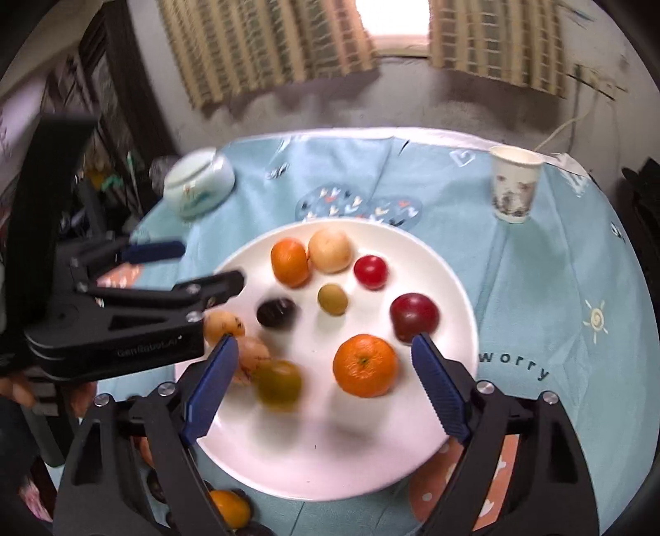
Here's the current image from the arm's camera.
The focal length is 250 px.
**Let me check the distance from the surface at column 395, row 126 to the surface at column 436, row 386.**
That's roughly 979 mm.

**Depth order question: does the surface at column 395, row 126 come after the surface at column 293, row 431 going away from the camera? (yes/no)**
yes

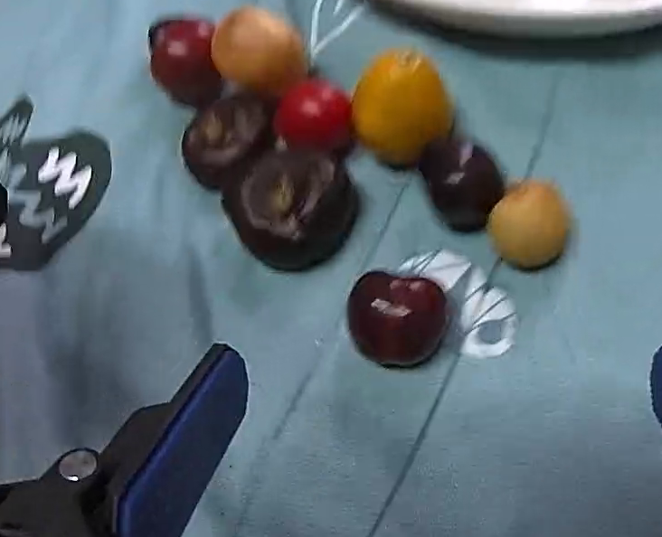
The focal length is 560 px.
**Let me check the distance from the surface at column 392, row 148 to the surface at column 298, row 222.**
That's roughly 43 mm.

**Depth order question: does the surface at column 438, row 20 come after the surface at column 298, row 222 going away from the camera? (yes/no)**
yes

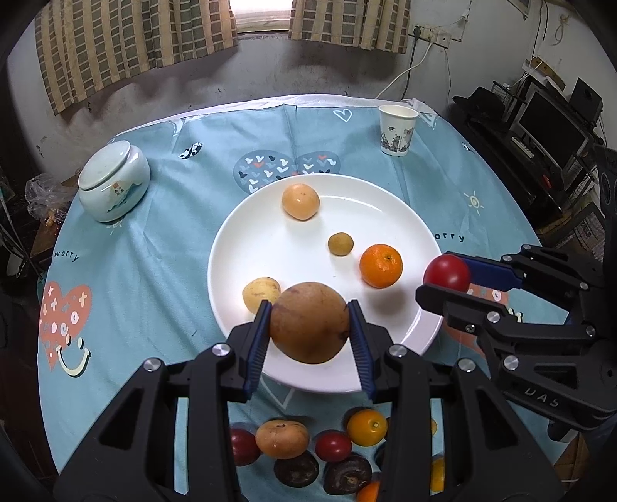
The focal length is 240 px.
**Let me check the distance from the surface at column 285, row 414 to the surface at column 488, row 124.**
That's roughly 1236 mm.

**Depth order question: does the surface at column 403, row 132 come after the surface at column 488, row 124 going away from the camera? (yes/no)**
no

